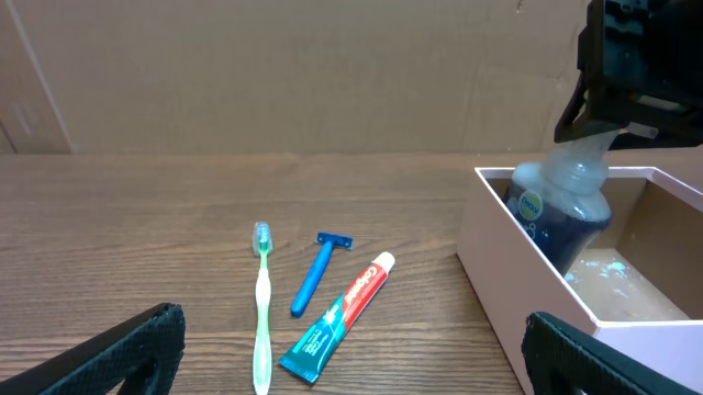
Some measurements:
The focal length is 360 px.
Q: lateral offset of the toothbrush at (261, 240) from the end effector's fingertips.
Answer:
Just about 9.4cm to the left.
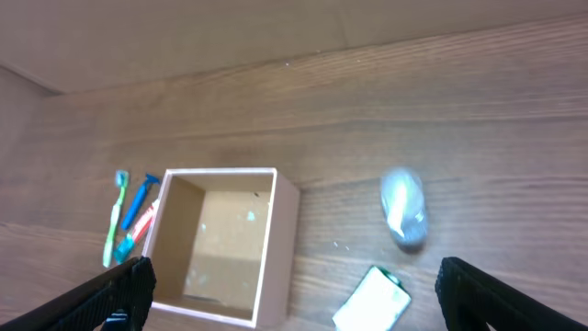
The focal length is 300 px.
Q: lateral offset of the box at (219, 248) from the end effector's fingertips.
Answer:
Just about 12.2cm to the left.
